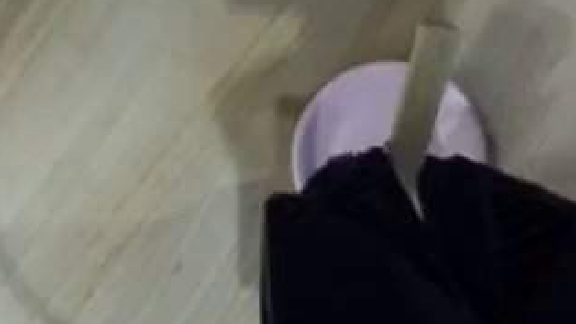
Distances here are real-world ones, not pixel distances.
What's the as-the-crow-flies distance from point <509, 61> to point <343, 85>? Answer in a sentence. The direct distance between point <509, 61> and point <343, 85> works out to 0.072 metres.
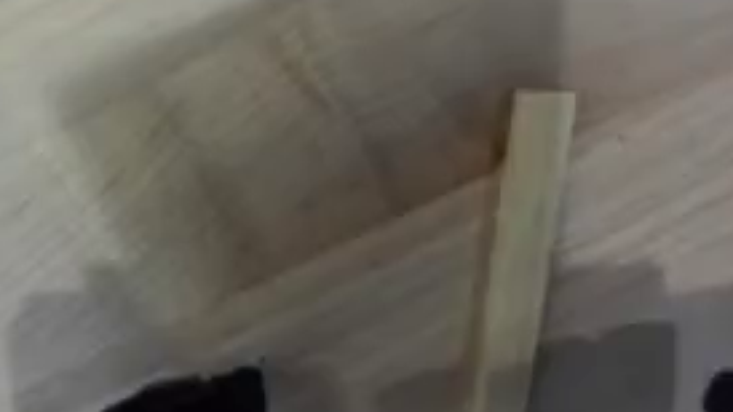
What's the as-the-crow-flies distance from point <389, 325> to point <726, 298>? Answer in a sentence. The direct distance between point <389, 325> and point <726, 298> works out to 0.076 metres.
